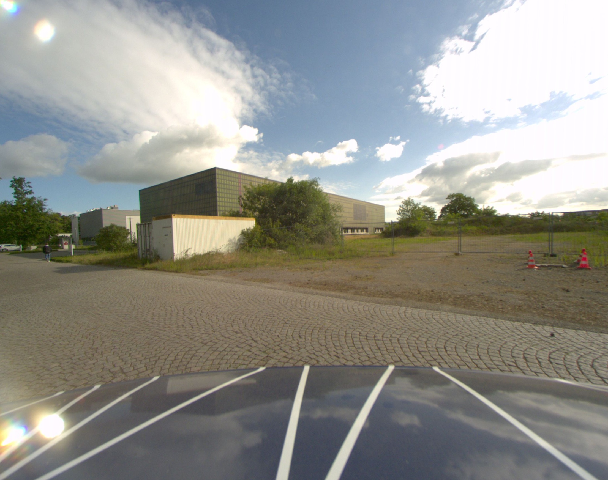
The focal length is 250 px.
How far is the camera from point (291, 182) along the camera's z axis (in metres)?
22.5

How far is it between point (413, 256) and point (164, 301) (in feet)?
43.2

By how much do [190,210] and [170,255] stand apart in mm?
24367

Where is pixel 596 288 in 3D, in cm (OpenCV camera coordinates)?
(743, 124, 627)

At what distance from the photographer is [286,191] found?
23.1 meters

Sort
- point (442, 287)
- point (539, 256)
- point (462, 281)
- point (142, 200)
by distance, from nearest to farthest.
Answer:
1. point (442, 287)
2. point (462, 281)
3. point (539, 256)
4. point (142, 200)

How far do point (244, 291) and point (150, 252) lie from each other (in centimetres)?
1138

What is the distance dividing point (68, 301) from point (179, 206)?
3379 centimetres

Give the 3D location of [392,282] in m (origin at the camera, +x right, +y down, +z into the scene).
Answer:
(2.83, 1.36, 8.01)

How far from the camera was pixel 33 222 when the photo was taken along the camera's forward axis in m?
46.0

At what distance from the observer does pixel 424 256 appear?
14.6m

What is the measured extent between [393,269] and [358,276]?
2385mm

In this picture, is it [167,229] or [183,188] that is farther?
[183,188]

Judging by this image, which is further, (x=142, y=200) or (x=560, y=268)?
(x=142, y=200)

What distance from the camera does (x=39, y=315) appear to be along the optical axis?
233 inches

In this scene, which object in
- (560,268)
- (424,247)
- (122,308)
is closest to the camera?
(122,308)

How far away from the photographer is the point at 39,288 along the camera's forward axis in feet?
30.7

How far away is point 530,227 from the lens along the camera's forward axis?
53173 millimetres

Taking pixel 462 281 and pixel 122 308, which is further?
pixel 462 281

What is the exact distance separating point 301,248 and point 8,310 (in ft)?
46.2

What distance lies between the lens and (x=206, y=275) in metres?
10.6

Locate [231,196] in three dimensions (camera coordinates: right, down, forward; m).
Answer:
(-9.79, -5.87, 34.11)

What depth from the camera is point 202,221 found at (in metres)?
15.3
